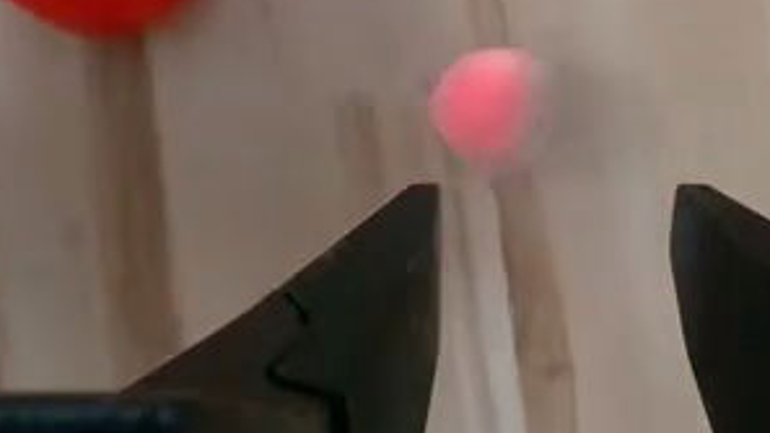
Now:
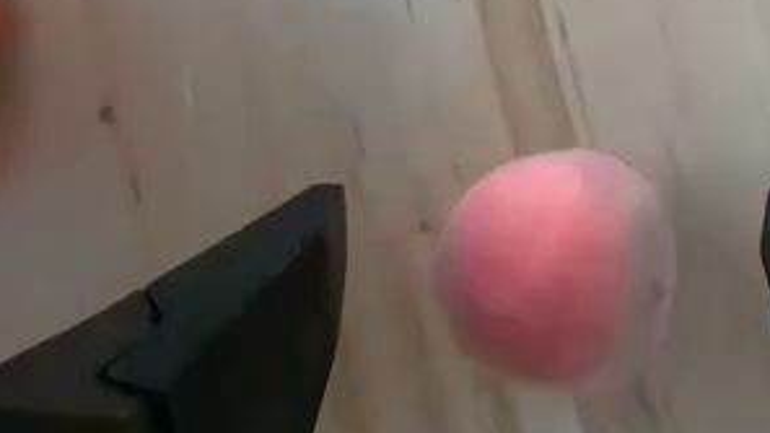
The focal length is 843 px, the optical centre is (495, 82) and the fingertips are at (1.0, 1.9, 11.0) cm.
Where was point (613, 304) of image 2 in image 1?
[523, 128]
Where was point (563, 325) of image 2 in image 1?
[499, 137]
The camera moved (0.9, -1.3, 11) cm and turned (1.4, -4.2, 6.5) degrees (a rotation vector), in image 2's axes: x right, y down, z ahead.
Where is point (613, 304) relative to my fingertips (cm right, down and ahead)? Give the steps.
Match in image 1: (523, 128)
Lens distortion: small
With the camera's turn undone = (523, 128) rotated by (-1.4, 4.2, -6.5) degrees = (591, 142)
Parallax in y = 142 - 304 = -162 px
Pixels from centre = 142 - 82 = 60 px
Depth = (focal length * move down - pixels from centre * move ahead) / parallax = (843 * (-1.3) - 60 * 11) / (-162) = (-1095.9 - 660) / (-162) = -1755.9 / (-162) = 10.8 cm
Right of the camera = (x - centre x) * depth / focal length = (613 - 495) * 10.8 / 843 = 1.5 cm
Down from the camera = (y - centre y) * depth / focal length = (304 - 82) * 10.8 / 843 = 2.8 cm
Offset = (right, down, depth) - fingertips = (1.5, 2.8, 10.8) - (1.0, 1.9, 11.0) = (0.5, 0.9, -0.2) cm
Between the fingers? yes
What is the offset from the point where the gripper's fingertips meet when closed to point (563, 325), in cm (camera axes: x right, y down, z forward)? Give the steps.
Match in image 1: (499, 137)
Lens distortion: small
With the camera's turn undone = (499, 137) rotated by (-1.4, 4.2, -6.5) degrees = (568, 154)
Parallax in y = 154 - 325 = -171 px
Pixels from centre = 154 - 82 = 72 px
Depth = (focal length * move down - pixels from centre * move ahead) / parallax = (843 * (-1.3) - 72 * 11) / (-171) = (-1095.9 - 792) / (-171) = -1887.9 / (-171) = 11.0 cm
Right of the camera = (x - centre x) * depth / focal length = (563 - 495) * 11.0 / 843 = 0.9 cm
Down from the camera = (y - centre y) * depth / focal length = (325 - 82) * 11.0 / 843 = 3.2 cm
Offset = (right, down, depth) - fingertips = (0.9, 3.2, 11.0) - (1.0, 1.9, 11.0) = (-0.1, 1.3, 0.0) cm
Between the fingers? maybe
